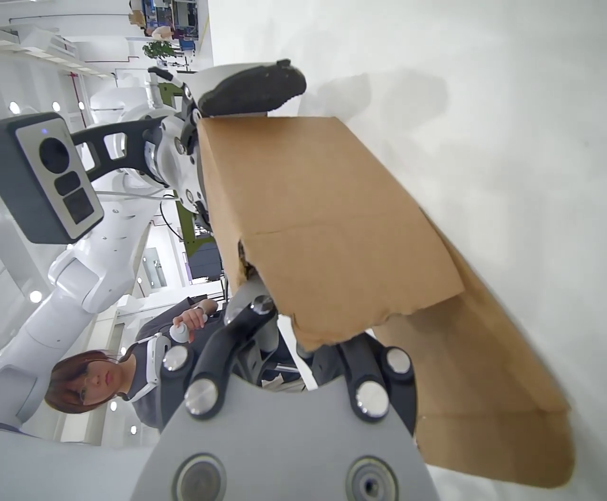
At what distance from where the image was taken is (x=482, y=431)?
0.083m

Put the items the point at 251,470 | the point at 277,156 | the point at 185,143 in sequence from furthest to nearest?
the point at 185,143, the point at 277,156, the point at 251,470

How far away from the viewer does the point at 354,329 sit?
0.068 meters

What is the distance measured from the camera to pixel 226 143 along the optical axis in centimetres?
10.2

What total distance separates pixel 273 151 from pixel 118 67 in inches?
285.73

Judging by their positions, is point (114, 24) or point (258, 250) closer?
point (258, 250)

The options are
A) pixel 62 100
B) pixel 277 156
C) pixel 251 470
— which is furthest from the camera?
pixel 62 100

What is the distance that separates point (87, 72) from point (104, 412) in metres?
7.168

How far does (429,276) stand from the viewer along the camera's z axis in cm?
8.2

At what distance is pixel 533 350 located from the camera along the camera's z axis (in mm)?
65

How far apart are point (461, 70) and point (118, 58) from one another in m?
7.157

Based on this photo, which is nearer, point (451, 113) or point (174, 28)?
point (451, 113)

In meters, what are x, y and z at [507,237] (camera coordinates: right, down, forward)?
(0.068, 0.000, 0.069)

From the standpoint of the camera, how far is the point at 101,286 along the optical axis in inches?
12.85

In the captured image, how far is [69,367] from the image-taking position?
0.592 m

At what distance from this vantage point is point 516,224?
6.6 cm

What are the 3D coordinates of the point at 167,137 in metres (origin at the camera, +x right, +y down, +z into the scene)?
(-0.094, -0.071, 0.156)

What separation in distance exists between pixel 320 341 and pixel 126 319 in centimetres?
613.3

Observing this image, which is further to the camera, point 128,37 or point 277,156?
point 128,37

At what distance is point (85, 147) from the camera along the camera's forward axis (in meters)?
0.152

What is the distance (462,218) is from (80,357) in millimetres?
991

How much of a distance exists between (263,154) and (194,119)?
0.183 ft

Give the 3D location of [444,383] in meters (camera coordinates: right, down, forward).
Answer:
(0.067, 0.068, 0.098)
